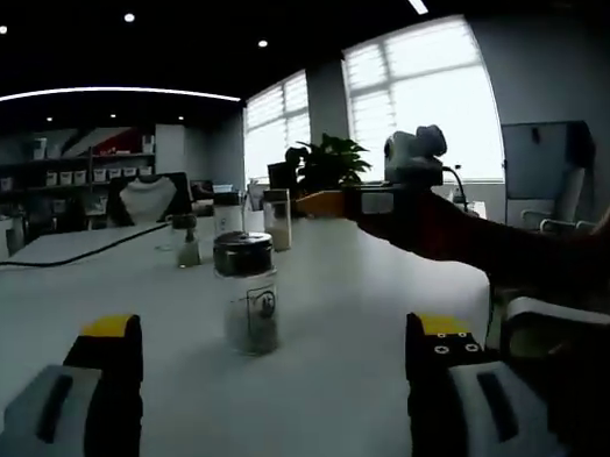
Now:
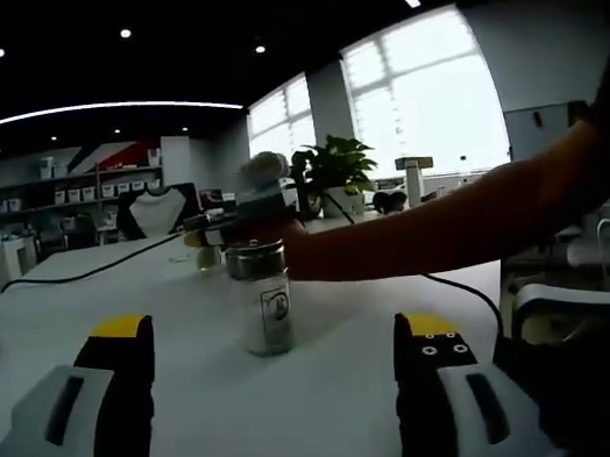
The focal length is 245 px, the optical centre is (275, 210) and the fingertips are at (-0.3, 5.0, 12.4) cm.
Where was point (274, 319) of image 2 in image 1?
[259, 317]
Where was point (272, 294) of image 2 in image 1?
[259, 293]
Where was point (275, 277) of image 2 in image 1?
[262, 275]
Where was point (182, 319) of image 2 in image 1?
[167, 310]
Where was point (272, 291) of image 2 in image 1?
[259, 289]
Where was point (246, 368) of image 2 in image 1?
[232, 365]
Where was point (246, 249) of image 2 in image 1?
[234, 244]
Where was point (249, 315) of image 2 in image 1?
[234, 312]
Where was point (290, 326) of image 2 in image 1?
[276, 325]
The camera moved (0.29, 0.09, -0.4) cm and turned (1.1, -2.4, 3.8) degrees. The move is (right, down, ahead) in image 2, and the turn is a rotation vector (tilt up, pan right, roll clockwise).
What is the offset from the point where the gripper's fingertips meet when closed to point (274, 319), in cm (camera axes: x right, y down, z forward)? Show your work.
Same point in image 1: (259, 317)
Lens distortion: small
Without the rotation = (259, 317) rotated by (-1.1, 2.4, -3.8) degrees = (277, 323)
Shift in y = 323 − 319 = 4 px, too small to triangulate
Depth ≈ 16.1 cm
Right of the camera ≈ -0.1 cm
Down from the camera ≈ 7.7 cm
Offset = (right, down, depth) − fingertips = (-0.1, 7.7, 16.1) − (-0.3, 5.0, 12.4) = (0.2, 2.7, 3.7) cm
Would closing now pinch that exact spot? no
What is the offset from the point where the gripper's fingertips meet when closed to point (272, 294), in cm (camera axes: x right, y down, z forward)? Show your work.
Same point in image 1: (259, 293)
Lens distortion: small
Without the rotation = (259, 293) rotated by (-1.1, 2.4, -3.8) degrees = (275, 299)
Shift in y = 299 − 294 = 5 px, too small to triangulate
Depth ≈ 16.1 cm
Right of the camera ≈ -0.2 cm
Down from the camera ≈ 5.8 cm
Offset = (right, down, depth) − fingertips = (-0.2, 5.8, 16.1) − (-0.3, 5.0, 12.4) = (0.1, 0.8, 3.7) cm
Would closing now pinch that exact spot? no
